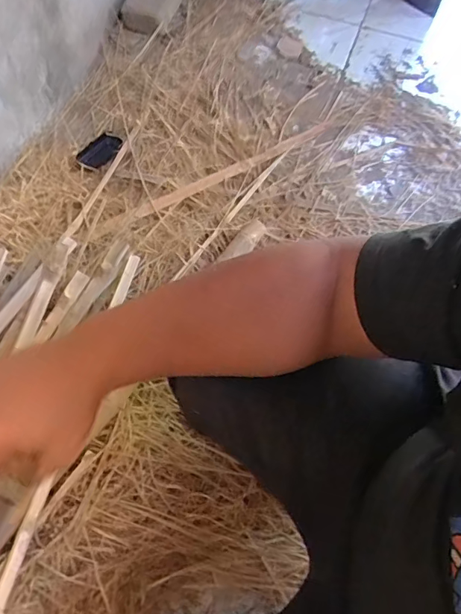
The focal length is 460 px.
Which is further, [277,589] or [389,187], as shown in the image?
[389,187]

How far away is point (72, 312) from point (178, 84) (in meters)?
0.65

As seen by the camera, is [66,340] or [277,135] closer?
[66,340]

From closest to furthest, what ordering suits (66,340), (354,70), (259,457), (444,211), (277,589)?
(66,340) → (259,457) → (277,589) → (444,211) → (354,70)

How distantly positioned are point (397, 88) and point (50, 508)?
1119 millimetres

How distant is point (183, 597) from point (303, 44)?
1153 millimetres

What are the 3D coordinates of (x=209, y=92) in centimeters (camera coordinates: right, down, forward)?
(-4.9, -49.4, 105.4)

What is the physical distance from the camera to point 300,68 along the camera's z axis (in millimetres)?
1112

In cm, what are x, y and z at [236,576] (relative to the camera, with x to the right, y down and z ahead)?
(0.8, 39.8, 67.8)

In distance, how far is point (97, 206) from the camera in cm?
93.2

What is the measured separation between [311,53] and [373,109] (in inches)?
8.18

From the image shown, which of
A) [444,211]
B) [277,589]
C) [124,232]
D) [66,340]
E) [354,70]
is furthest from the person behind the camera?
[354,70]

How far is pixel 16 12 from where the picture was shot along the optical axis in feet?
2.80

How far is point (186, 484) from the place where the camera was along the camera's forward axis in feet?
2.33

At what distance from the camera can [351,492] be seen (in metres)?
0.47

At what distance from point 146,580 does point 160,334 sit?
514mm

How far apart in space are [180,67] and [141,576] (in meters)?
1.04

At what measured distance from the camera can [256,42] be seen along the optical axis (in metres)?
1.11

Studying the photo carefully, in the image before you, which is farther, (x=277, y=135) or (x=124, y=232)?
(x=277, y=135)

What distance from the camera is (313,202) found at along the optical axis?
0.97 metres

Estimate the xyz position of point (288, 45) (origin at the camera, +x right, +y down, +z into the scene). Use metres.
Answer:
(0.136, -0.617, 1.084)

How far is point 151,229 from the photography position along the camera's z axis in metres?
0.91

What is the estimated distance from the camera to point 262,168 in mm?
981
